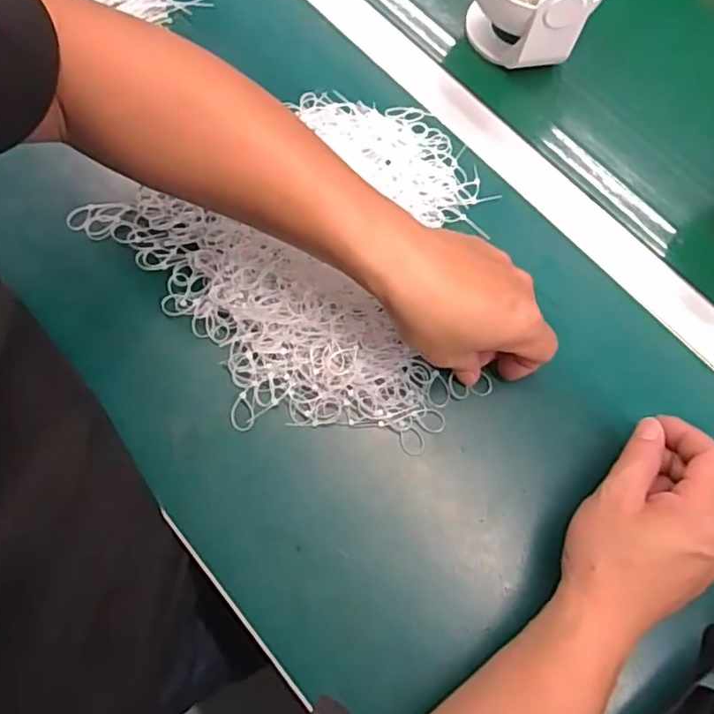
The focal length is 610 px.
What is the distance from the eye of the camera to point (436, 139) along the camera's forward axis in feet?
1.557

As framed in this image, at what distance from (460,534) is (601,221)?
10.46 inches

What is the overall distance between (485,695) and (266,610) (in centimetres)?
13.0

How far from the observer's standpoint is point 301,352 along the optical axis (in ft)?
1.332

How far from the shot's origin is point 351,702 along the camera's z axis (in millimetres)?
363

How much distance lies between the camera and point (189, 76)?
0.303 meters

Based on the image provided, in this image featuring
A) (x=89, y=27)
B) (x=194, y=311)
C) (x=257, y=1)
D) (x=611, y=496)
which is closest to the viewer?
(x=89, y=27)

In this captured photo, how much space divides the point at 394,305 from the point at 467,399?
0.122 meters

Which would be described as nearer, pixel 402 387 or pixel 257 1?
pixel 402 387

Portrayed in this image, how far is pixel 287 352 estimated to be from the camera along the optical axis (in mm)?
406

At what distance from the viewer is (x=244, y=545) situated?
0.391 metres

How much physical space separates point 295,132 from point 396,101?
0.657 ft

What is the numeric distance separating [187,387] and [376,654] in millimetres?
201

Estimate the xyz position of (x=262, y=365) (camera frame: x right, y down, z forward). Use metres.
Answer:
(-0.062, 0.004, 0.410)

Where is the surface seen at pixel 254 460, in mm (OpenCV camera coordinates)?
(-65, 65, 406)

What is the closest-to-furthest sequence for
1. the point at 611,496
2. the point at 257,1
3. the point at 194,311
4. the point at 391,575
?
the point at 611,496 < the point at 391,575 < the point at 194,311 < the point at 257,1

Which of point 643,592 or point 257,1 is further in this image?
point 257,1

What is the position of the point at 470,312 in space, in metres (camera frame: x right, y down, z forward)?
(0.063, -0.025, 0.330)

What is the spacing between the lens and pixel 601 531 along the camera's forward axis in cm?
34.0

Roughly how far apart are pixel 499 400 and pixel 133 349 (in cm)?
25.4

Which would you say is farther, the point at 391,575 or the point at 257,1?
the point at 257,1

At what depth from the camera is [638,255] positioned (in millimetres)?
460

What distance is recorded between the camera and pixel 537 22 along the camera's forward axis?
0.443 m
